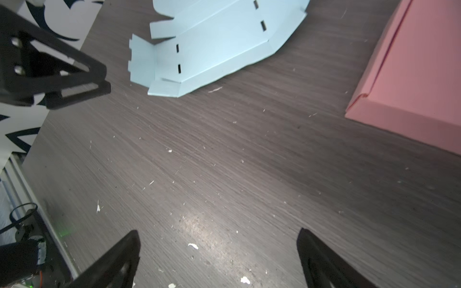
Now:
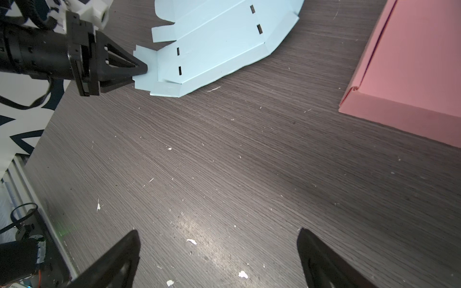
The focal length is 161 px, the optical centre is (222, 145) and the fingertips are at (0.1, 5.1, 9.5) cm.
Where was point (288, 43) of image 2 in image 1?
[293, 42]
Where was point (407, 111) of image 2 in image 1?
[416, 120]
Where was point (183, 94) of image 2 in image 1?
[182, 94]
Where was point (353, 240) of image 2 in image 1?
[357, 249]
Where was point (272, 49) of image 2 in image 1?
[276, 48]
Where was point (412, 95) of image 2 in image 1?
[423, 105]
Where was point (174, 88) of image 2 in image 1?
[173, 87]
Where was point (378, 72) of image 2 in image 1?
[389, 79]
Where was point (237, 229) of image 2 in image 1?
[239, 235]
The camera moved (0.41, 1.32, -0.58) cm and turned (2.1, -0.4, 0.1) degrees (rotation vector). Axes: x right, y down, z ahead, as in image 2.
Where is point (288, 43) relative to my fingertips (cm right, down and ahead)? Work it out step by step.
In image 1: (293, 42)
Lens distortion: small
With the camera's turn undone = (293, 42) rotated by (-2.1, 0.4, -0.1) degrees = (293, 50)
Disparity in y = 50 − 43 = 7 px, too small to triangulate
Estimated depth ≈ 23.3 cm
Right of the camera ≈ 9.6 cm
Down from the camera ≈ -13.8 cm
From the fingertips = (right, down, depth) − fingertips = (9.6, -13.8, 23.3) − (0.1, 5.1, 9.5) = (9.5, -18.9, 13.8) cm
Between the fingers? no
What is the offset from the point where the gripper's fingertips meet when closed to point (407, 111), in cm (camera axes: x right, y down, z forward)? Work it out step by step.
In image 1: (416, 120)
Lens distortion: small
With the camera's turn undone = (416, 120) rotated by (-2.1, 0.4, -0.1) degrees = (418, 125)
Disparity in y = 125 − 111 = 14 px
Pixels from centre = 125 − 145 = -20 px
Depth = (focal length × move down − pixels from centre × move ahead) ÷ disparity = (161 × 1.32 − (-20) × (-0.58)) ÷ 14 = (212.52 − 11.6) ÷ 14 = 200.92 ÷ 14 = 14.4 cm
Right of the camera ≈ 16.6 cm
Down from the camera ≈ -2.8 cm
From the fingertips = (right, down, depth) − fingertips = (16.6, -2.8, 14.4) − (0.1, 5.1, 9.5) = (16.5, -7.9, 4.9) cm
Between the fingers? no
